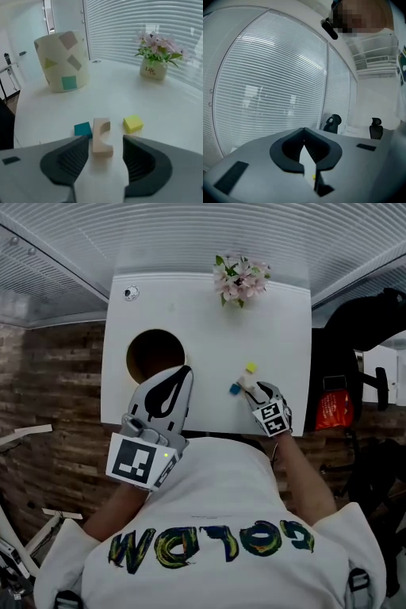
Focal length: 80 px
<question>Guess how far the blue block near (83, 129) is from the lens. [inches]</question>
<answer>5.9in</answer>
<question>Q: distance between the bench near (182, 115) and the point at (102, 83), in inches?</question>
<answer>11.0in</answer>
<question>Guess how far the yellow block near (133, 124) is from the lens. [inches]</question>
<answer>6.0in</answer>
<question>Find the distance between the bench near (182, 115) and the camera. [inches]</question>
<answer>6.1in</answer>
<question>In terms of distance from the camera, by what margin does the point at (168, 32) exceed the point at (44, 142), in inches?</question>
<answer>3.0in</answer>
